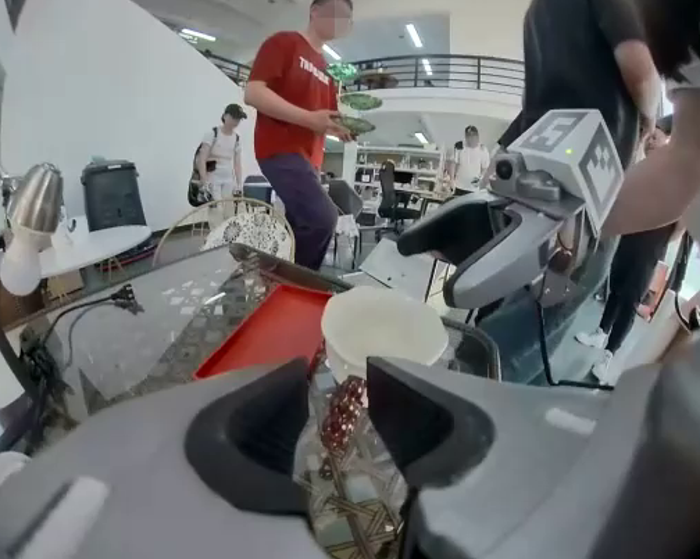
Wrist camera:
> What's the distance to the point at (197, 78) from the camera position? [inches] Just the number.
65.8
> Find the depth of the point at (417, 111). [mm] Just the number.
3205
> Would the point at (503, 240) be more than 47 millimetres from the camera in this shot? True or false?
true
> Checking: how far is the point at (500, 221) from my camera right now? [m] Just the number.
0.168
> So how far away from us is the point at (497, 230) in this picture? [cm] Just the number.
17.3
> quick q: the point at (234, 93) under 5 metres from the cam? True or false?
true
